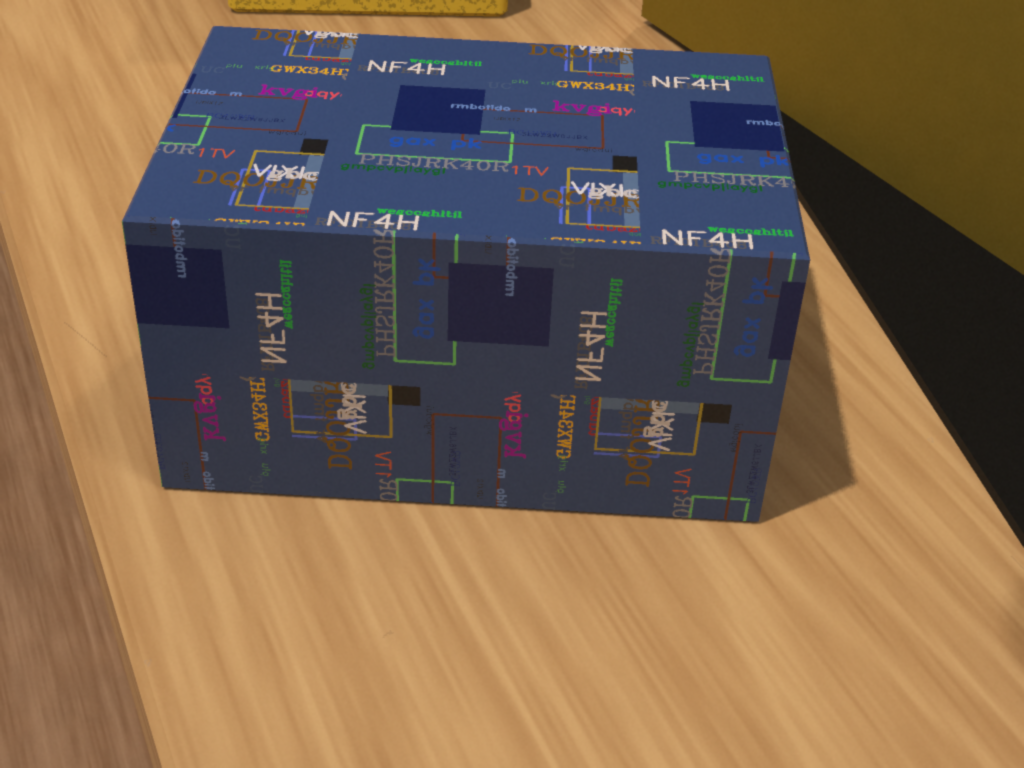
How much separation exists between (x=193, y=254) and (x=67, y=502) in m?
1.121

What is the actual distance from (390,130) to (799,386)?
0.112 meters

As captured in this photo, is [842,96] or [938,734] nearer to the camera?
[938,734]

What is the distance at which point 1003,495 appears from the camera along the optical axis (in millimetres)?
305

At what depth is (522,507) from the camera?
299 millimetres

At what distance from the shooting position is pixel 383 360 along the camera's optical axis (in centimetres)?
27.7

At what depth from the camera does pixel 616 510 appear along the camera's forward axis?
298 millimetres

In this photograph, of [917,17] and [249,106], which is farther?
[917,17]

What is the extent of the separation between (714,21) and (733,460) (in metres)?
0.202

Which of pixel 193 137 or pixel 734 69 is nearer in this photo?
pixel 193 137

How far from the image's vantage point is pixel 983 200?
37.3cm

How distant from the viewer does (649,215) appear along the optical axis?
266mm

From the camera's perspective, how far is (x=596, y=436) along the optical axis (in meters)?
0.286

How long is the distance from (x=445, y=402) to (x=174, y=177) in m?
0.065

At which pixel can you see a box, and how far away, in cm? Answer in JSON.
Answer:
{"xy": [469, 273], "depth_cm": 26.4}

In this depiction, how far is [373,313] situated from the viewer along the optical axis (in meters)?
0.270

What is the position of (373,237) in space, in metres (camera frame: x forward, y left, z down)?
(0.260, 0.024, -0.026)

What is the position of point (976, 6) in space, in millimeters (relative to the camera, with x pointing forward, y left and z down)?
(356, -112, -91)
